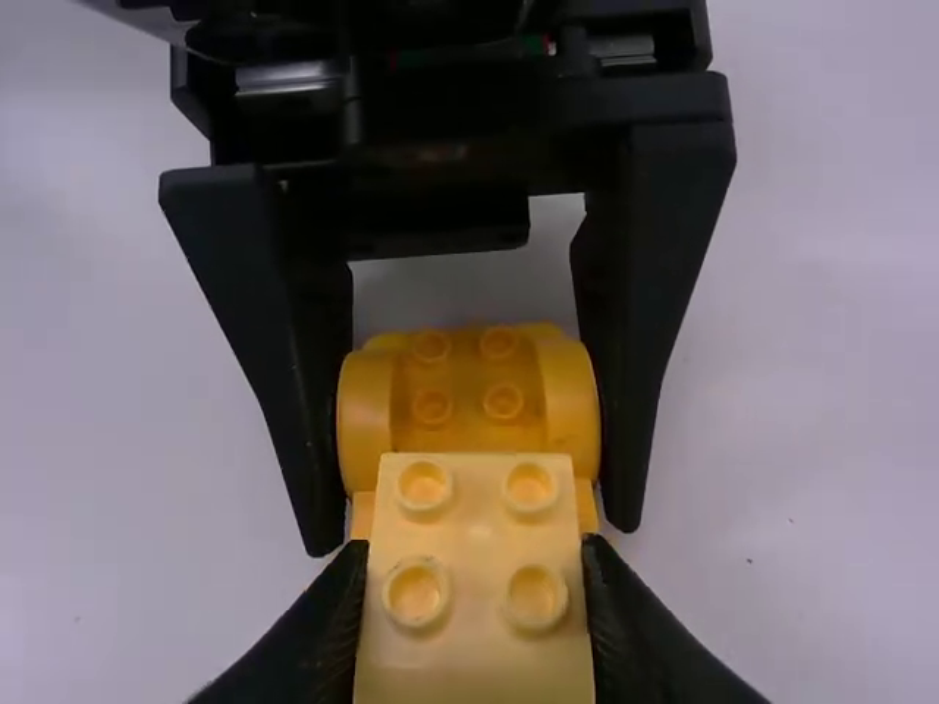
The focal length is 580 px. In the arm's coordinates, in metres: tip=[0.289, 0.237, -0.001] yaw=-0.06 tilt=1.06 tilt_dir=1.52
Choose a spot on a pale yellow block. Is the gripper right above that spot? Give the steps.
Pale yellow block: pixel (474, 615)
Going straight down, the gripper lands at: (475, 569)
Error right in the picture ≈ 0.000 m
Error up in the picture ≈ -0.009 m
Picture right, in the arm's axes = (cos(yaw), sin(yaw)) = (cos(-0.06), sin(-0.06)) = (0.998, -0.060)
Picture up, in the arm's axes = (-sin(yaw), cos(yaw)) = (0.060, 0.998)
Move = error right × picture right + error up × picture up = 0.000 × (0.998, -0.060) + (-0.009) × (0.060, 0.998) = (-0.001, -0.009) m
Target = tip + move = (0.289, 0.237) + (-0.001, -0.009) = (0.288, 0.228) m
Distance to move = √((-0.001)² + (-0.009)²) = 0.009 m
Lined up (within 0.02 m)? 0.009 < 0.02, so yes
